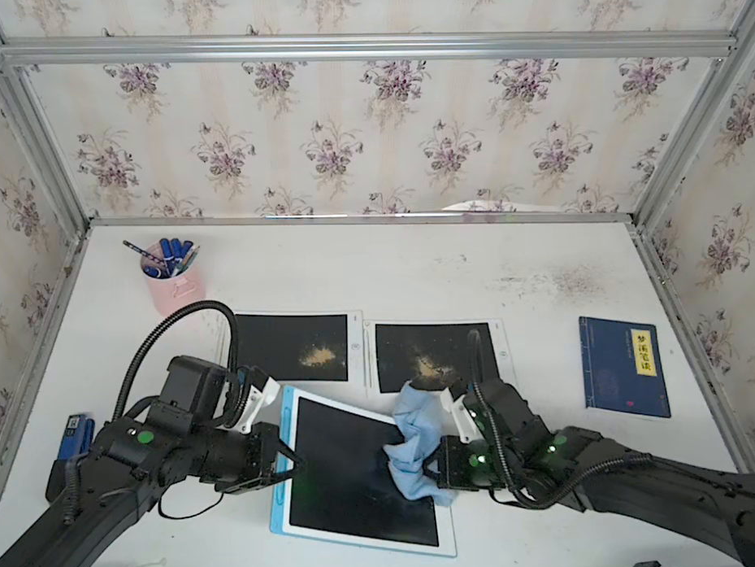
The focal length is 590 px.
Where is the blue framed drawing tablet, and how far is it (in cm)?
(336, 490), 101.5 cm
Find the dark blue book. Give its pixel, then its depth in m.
(623, 372), 1.003 m
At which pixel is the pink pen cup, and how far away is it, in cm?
(184, 288), 101.3 cm
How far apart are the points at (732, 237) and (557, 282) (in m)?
0.297
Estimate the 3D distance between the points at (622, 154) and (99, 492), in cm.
109.7
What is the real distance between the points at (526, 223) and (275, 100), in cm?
57.5
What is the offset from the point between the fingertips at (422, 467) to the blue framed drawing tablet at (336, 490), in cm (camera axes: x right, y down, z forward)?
-12.8, 8.6, 14.8
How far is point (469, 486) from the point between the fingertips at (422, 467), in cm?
10.3
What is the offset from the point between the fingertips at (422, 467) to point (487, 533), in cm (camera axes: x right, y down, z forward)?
9.0, 8.7, -2.0
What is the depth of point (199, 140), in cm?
113.7
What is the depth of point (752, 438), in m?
0.980
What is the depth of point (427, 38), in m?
0.990
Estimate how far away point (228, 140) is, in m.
1.142
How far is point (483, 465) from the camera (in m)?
0.743
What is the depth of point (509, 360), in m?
1.020
